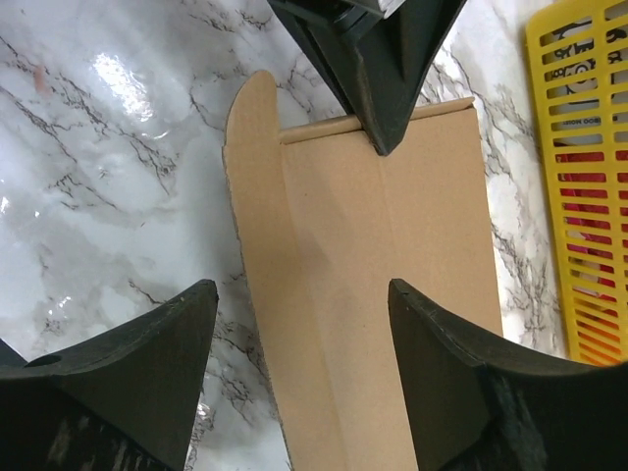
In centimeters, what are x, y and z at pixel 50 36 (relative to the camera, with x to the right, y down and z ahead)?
(-12.4, -9.4, 17.8)

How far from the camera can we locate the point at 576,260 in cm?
37.2

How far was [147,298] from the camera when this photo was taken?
21.4 centimetres

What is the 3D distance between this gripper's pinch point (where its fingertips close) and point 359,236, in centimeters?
4.7

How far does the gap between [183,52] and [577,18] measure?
10.98 inches

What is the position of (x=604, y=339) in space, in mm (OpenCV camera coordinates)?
(282, 99, 373)

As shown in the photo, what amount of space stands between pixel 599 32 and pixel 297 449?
33.3 cm

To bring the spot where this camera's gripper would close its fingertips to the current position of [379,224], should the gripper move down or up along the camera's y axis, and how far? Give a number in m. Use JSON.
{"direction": "up", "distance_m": 0.026}

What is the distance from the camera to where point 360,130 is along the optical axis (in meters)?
0.179

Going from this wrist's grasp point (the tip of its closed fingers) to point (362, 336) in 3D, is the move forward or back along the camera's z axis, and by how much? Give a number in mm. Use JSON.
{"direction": "forward", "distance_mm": 37}

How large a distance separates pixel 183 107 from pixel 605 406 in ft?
0.712

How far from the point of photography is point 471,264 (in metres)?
0.224

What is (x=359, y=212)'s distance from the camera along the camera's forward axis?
18.2cm

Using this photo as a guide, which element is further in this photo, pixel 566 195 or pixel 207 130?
pixel 566 195

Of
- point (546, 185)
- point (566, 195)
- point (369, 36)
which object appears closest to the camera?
point (369, 36)

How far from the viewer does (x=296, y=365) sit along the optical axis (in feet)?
0.545

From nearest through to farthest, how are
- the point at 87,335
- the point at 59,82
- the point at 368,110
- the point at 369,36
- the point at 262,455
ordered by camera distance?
the point at 369,36, the point at 368,110, the point at 59,82, the point at 87,335, the point at 262,455

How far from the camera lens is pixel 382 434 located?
7.65 inches

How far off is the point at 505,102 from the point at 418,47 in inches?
8.81

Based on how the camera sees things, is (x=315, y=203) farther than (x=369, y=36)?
Yes

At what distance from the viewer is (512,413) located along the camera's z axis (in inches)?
2.17

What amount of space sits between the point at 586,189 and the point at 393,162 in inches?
9.50

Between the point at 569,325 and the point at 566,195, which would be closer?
the point at 566,195

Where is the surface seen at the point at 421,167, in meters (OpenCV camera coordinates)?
(0.054, -0.036, 0.200)

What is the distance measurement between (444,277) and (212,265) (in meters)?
0.134

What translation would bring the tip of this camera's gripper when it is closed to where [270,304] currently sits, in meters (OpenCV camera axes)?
(-0.013, 0.008, 0.008)

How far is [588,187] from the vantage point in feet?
1.062
